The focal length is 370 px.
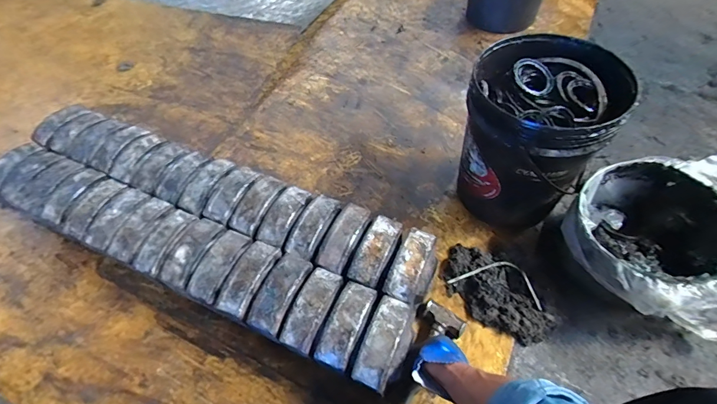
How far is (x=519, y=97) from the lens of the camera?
2.804 feet

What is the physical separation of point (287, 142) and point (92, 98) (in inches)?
35.01

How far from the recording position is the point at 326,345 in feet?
2.292

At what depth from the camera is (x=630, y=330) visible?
34.08 inches

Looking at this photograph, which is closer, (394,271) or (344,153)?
(394,271)

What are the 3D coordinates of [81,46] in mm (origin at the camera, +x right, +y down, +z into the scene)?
(-1304, -730, 1745)

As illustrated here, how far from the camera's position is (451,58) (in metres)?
1.635

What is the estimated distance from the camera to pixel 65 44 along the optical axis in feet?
5.786

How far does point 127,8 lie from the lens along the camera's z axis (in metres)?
1.862

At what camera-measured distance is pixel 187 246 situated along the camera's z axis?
83.1cm

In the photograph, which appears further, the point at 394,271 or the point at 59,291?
the point at 59,291

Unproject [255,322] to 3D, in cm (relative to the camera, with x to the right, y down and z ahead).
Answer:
(-20.5, 24.0, 73.9)

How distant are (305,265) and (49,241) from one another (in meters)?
0.878

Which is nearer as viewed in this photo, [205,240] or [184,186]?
[205,240]

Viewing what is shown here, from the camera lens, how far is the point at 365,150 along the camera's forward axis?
4.084 feet

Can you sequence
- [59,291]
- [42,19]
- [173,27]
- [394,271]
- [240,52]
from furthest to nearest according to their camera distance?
[42,19] > [173,27] > [240,52] > [59,291] > [394,271]

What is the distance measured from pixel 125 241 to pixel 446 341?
755mm

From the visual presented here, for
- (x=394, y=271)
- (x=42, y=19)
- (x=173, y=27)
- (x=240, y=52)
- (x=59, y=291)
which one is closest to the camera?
(x=394, y=271)

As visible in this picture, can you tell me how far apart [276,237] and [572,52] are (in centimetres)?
91.7

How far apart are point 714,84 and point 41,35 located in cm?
357.1

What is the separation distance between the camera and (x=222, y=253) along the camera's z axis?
820mm

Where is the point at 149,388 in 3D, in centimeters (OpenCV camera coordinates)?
(-48.6, 43.3, 86.4)

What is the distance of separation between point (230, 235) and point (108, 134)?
0.534 meters
